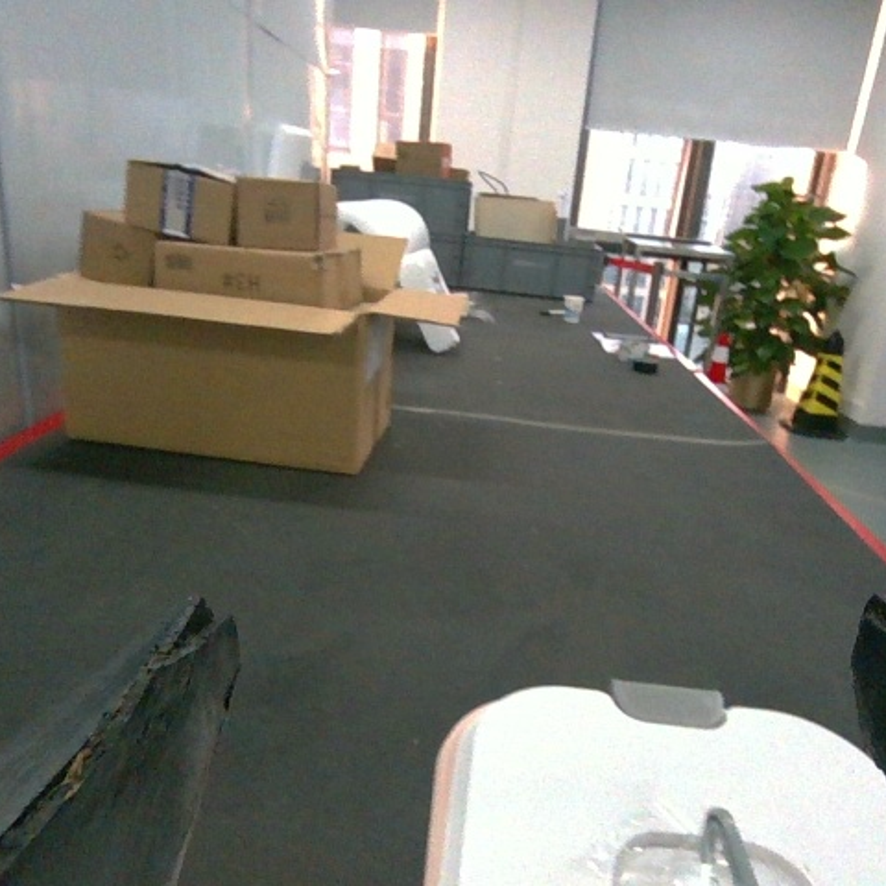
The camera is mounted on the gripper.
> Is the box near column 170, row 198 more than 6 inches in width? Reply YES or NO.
NO.
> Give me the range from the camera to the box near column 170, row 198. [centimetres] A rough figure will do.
106 centimetres.
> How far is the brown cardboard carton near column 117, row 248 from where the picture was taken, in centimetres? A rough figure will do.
108 centimetres.
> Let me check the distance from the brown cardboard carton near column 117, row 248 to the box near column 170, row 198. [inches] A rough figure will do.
4 inches.
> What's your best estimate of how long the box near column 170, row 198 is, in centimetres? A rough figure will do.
15 centimetres.
